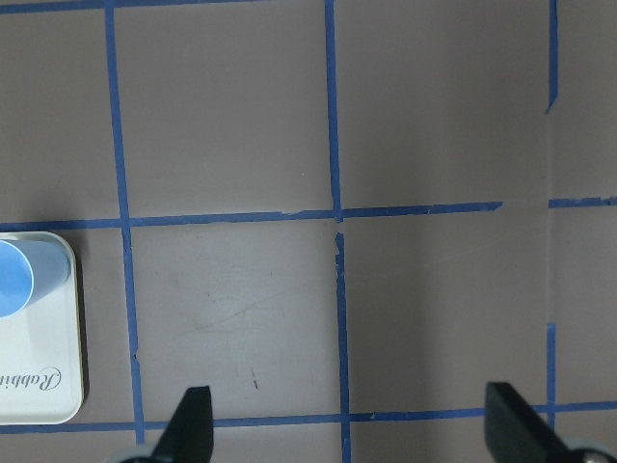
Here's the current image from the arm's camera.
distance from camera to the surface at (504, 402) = 13.1 cm.
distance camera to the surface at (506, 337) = 51.6 cm.
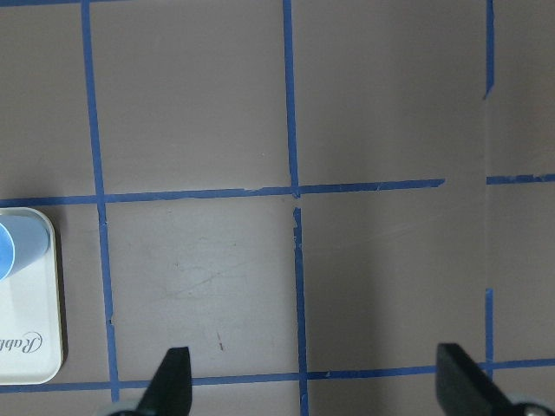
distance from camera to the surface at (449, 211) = 50.2 cm.
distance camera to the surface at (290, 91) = 48.7 cm.
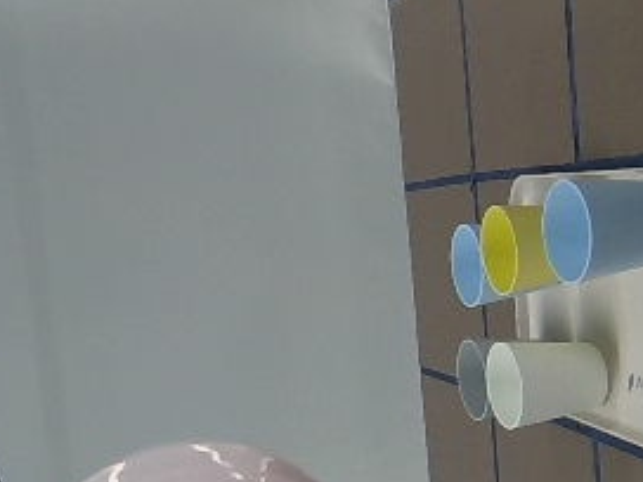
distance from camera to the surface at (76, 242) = 214.9 cm.
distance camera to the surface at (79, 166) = 213.9 cm.
